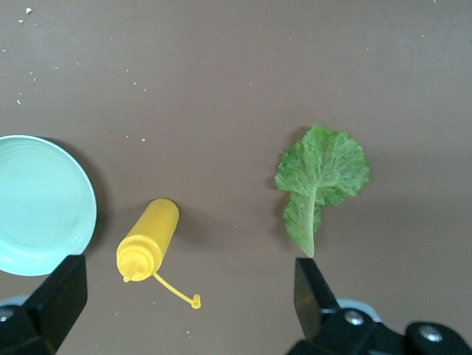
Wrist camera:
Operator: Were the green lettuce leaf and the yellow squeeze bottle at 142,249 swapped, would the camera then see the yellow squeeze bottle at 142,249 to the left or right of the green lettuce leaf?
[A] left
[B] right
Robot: B
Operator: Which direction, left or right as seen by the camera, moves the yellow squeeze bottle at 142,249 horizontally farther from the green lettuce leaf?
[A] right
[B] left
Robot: B
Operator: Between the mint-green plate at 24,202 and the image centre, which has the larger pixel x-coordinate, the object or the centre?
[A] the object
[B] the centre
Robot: B
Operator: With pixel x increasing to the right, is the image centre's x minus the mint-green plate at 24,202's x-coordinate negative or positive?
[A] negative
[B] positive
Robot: B
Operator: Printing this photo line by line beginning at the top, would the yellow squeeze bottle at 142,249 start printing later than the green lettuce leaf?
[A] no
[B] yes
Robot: B
